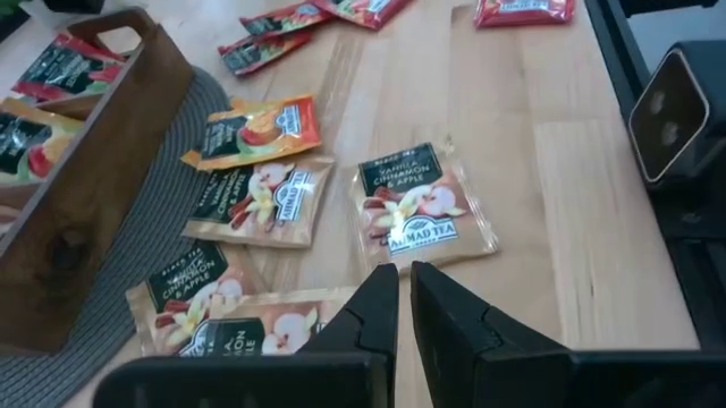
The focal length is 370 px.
measured depth of the spot at pixel (48, 30) ... 497mm.
the spot at pixel (49, 368) depth ... 188mm.
depth of the spot at pixel (469, 127) ... 214mm.
